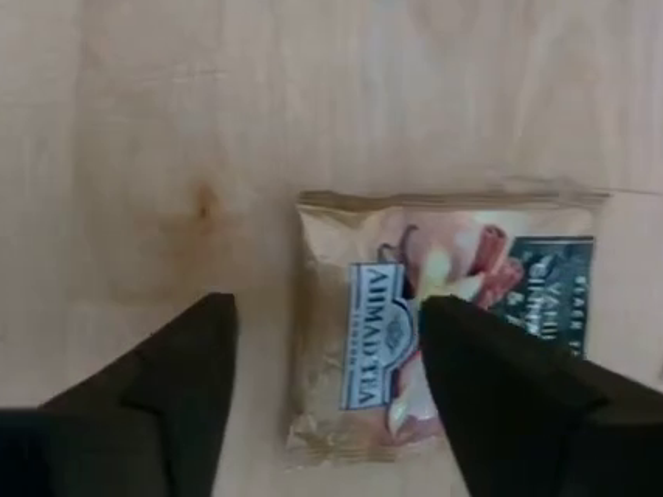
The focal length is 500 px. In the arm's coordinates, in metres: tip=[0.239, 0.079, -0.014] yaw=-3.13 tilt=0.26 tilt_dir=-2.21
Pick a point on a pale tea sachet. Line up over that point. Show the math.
Pale tea sachet: pixel (376, 333)
Where the gripper would land: (328, 304)
Error right in the picture ≈ 0.009 m
Error up in the picture ≈ -0.005 m
Picture right, in the arm's axes = (cos(yaw), sin(yaw)) = (cos(-3.13), sin(-3.13)) = (-1.000, -0.012)
Picture up, in the arm's axes = (-sin(yaw), cos(yaw)) = (0.012, -1.000)
Move = error right × picture right + error up × picture up = 0.009 × (-1.000, -0.012) + (-0.005) × (0.012, -1.000) = (-0.009, 0.005) m
Target = tip + move = (0.239, 0.079) + (-0.009, 0.005) = (0.230, 0.084) m
Distance to move = √((-0.009)² + 0.005²) = 0.010 m
Already lined up (within 0.02 m)? 0.010 < 0.02, so yes
